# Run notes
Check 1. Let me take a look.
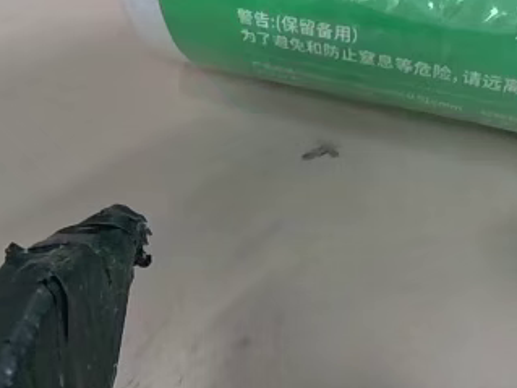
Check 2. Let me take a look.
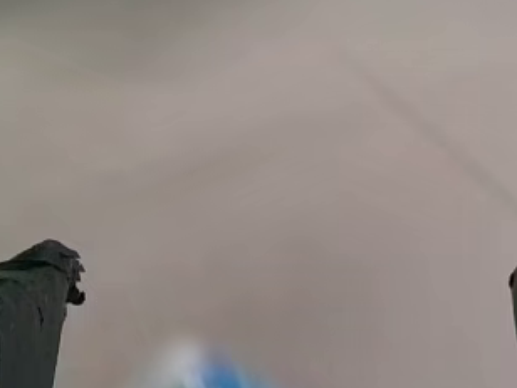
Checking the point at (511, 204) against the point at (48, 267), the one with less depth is the point at (48, 267).
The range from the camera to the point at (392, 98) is 35 cm.
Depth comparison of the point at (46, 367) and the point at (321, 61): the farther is the point at (321, 61).
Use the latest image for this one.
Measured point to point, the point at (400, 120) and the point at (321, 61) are 6 cm apart.
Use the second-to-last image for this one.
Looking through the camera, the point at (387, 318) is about 13 cm away.
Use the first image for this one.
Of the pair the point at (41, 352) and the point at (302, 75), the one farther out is the point at (302, 75).
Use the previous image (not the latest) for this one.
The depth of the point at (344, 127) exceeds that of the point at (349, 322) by 3 cm.
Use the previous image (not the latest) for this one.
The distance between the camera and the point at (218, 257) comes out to 14 cm.
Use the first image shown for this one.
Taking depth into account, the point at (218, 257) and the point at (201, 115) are 4 cm apart.
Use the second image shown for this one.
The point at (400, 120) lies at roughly 33 cm from the camera.
